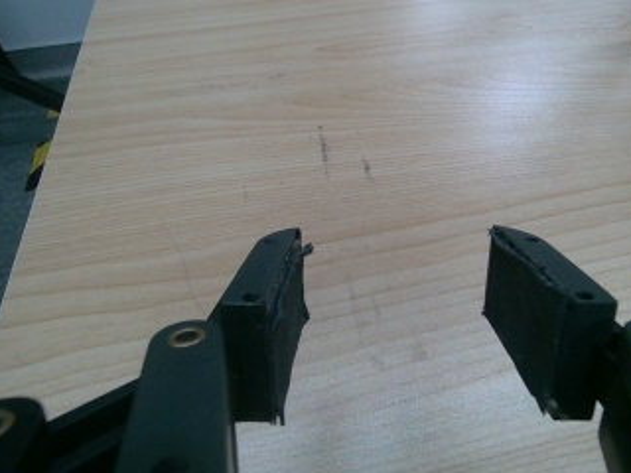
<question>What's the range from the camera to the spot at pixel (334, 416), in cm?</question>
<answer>15.3 cm</answer>
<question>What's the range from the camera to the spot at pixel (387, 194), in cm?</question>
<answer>21.3 cm</answer>
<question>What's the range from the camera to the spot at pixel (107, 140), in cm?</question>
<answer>25.3 cm</answer>
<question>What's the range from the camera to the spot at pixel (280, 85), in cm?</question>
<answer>27.2 cm</answer>
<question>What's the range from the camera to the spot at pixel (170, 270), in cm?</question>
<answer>19.7 cm</answer>
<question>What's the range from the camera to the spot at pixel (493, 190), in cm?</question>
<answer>20.9 cm</answer>
